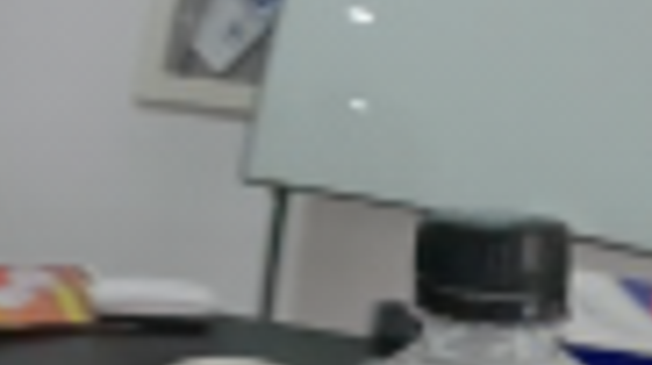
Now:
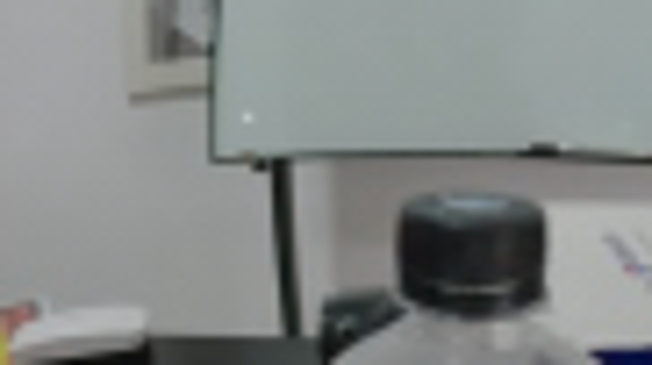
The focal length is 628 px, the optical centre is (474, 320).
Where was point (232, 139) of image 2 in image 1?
[264, 163]
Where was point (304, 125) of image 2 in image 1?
[326, 163]
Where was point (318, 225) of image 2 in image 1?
[288, 250]
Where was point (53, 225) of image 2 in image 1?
[38, 203]
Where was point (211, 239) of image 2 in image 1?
[186, 246]
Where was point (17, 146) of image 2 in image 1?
[19, 121]
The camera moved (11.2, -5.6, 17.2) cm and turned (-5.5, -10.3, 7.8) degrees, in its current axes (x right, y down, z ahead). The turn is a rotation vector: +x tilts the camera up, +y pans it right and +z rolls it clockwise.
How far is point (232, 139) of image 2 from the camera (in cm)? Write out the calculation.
Match in image 1: (264, 163)
Lens distortion: too large to triangulate
Depth by eye ≈ 72.1 cm
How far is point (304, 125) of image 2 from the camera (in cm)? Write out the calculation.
Match in image 1: (326, 163)
Lens distortion: too large to triangulate
Depth by eye ≈ 72.5 cm
